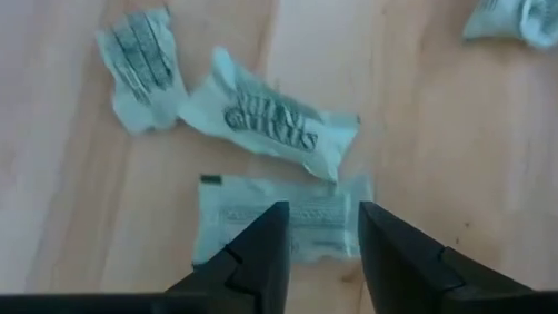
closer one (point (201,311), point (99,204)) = Point (201,311).
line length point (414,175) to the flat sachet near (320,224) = 3.8 cm.
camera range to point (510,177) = 12.0 cm.
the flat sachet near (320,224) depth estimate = 11.6 cm.
